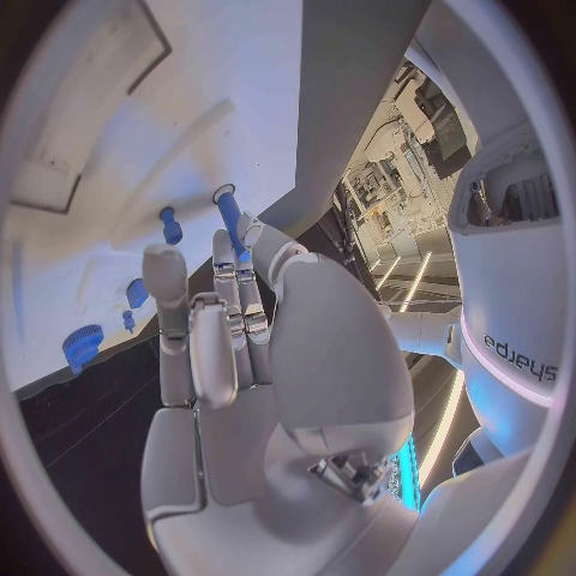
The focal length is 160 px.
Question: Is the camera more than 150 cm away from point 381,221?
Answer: Yes

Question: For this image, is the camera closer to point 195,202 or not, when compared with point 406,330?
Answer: Yes

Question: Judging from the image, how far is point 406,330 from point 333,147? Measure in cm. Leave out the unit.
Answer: 39.4

